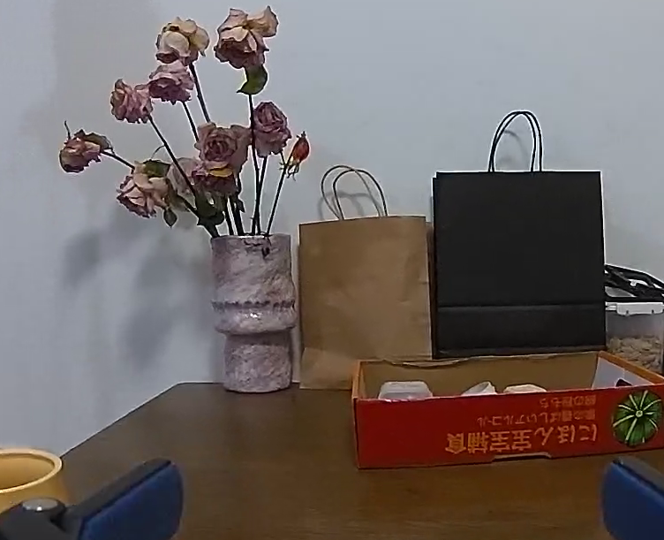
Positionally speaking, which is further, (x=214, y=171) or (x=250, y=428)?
(x=214, y=171)

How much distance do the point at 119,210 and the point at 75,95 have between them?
0.242 m

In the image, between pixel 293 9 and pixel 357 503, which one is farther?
pixel 293 9

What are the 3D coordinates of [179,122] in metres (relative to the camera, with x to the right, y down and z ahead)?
(-0.263, -0.253, 1.094)

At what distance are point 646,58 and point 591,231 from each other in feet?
1.165

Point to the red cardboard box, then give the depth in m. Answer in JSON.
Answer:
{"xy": [512, 423], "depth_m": 0.610}

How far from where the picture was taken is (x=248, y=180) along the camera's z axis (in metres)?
1.078

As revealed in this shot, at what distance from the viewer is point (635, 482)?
115 millimetres

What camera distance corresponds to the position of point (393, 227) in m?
1.017

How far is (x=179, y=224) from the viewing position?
1.119 m

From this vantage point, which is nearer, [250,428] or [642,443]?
[642,443]

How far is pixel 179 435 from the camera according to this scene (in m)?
0.768

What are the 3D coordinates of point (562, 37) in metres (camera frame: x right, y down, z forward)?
(0.381, -0.398, 1.021)

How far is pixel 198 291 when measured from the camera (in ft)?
3.669

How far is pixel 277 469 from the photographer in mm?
634

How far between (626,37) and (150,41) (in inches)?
32.92

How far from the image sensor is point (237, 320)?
0.980 meters

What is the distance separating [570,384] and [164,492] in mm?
785
